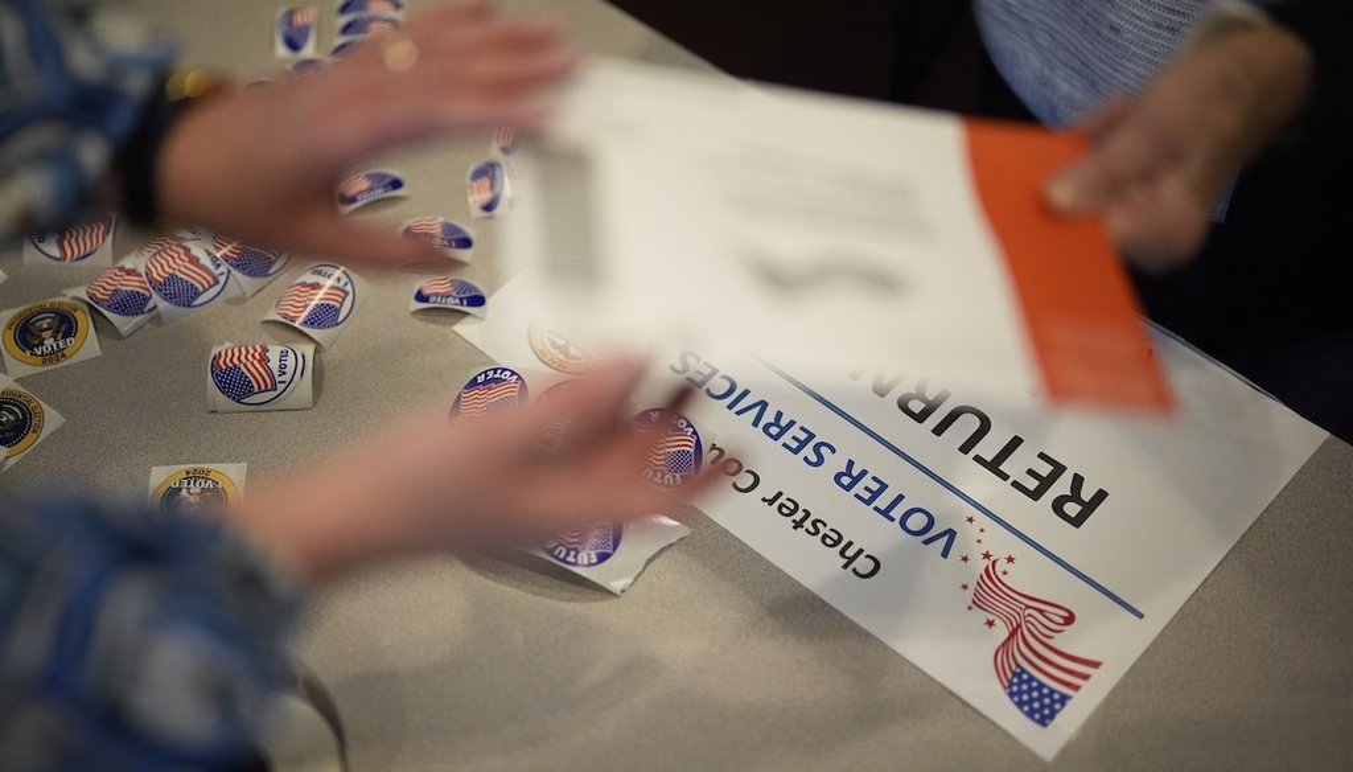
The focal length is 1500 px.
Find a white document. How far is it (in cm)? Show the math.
Location: (977, 512)
Edges: (463, 329), (1221, 553)
Size in pixels = sqrt((1221 - 463)**2 + (553 - 329)**2) = 790 px
Physical size ~ 36.0 cm
Depth = focal length * physical size / size in pixels = 1500 * 36.0 / 790 = 68.4 cm
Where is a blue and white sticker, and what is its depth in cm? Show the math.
Location: (260, 378)
Edges: (208, 381), (311, 374)
Size in pixels = sqrt((311 - 208)**2 + (381 - 374)**2) = 103 px
Physical size ~ 4.8 cm
Depth = focal length * physical size / size in pixels = 1500 * 4.8 / 103 = 69.9 cm
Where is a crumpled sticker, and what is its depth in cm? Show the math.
Location: (612, 549)
Edges: (529, 553), (689, 534)
Size in pixels = sqrt((689 - 529)**2 + (553 - 534)**2) = 161 px
Physical size ~ 7.1 cm
Depth = focal length * physical size / size in pixels = 1500 * 7.1 / 161 = 66.1 cm
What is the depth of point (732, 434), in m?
0.704
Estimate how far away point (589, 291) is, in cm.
54.9
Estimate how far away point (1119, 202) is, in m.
0.582
